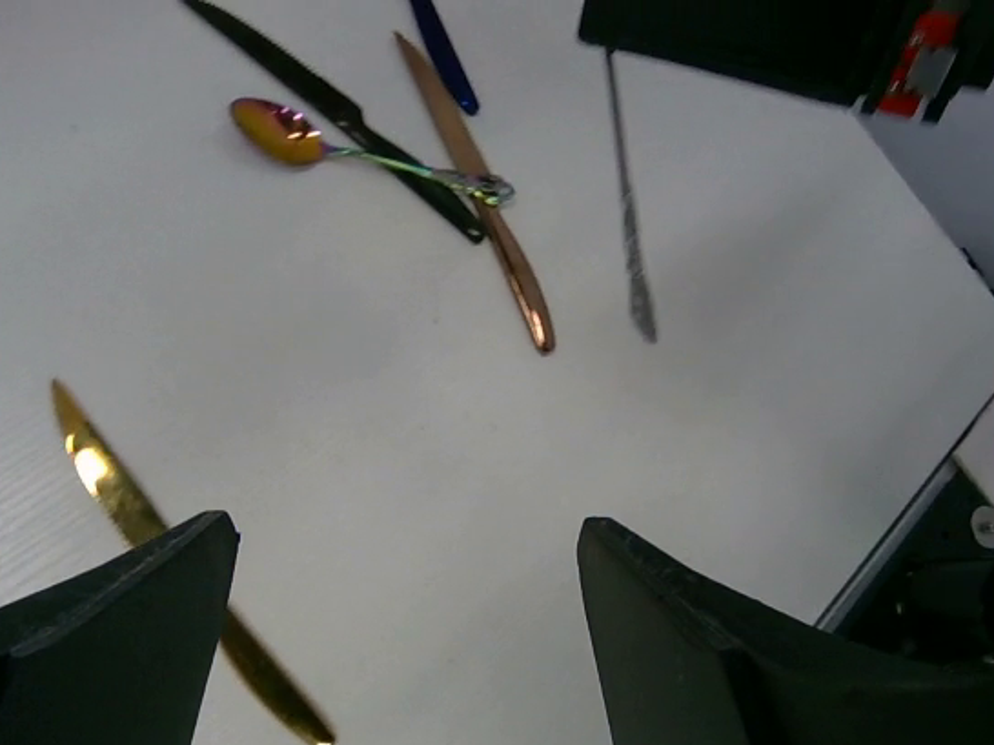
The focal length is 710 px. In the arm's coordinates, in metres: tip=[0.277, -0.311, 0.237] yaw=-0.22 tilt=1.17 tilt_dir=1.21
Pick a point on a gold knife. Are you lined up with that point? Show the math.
Gold knife: at (104, 474)
Where the gripper would land if it went straight down: (283, 590)
Error right in the image ≈ -0.086 m
Error up in the image ≈ 0.050 m
Image right, in the arm's axes = (cos(yaw), sin(yaw)) = (cos(-0.22), sin(-0.22)) = (0.976, -0.218)
Image up, in the arm's axes = (-sin(yaw), cos(yaw)) = (0.218, 0.976)
Move = error right * image right + error up * image up = -0.086 * (0.976, -0.218) + 0.050 * (0.218, 0.976) = (-0.073, 0.068) m
Goal = tip + move = (0.277, -0.311) + (-0.073, 0.068) = (0.204, -0.243) m
Distance to move = sqrt((-0.073)^2 + 0.068^2) = 0.100 m
Lined up (within 0.02 m)? 0.100 >= 0.02, so no
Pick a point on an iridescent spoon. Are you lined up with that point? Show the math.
Iridescent spoon: at (279, 128)
Where the gripper would land if it went straight down: (283, 590)
Error right in the image ≈ -0.020 m
Error up in the image ≈ 0.239 m
Image right, in the arm's axes = (cos(yaw), sin(yaw)) = (cos(-0.22), sin(-0.22)) = (0.976, -0.218)
Image up, in the arm's axes = (-sin(yaw), cos(yaw)) = (0.218, 0.976)
Move = error right * image right + error up * image up = -0.020 * (0.976, -0.218) + 0.239 * (0.218, 0.976) = (0.033, 0.238) m
Goal = tip + move = (0.277, -0.311) + (0.033, 0.238) = (0.310, -0.073) m
Distance to move = sqrt(0.033^2 + 0.238^2) = 0.240 m
Lined up (within 0.02 m)? 0.240 >= 0.02, so no
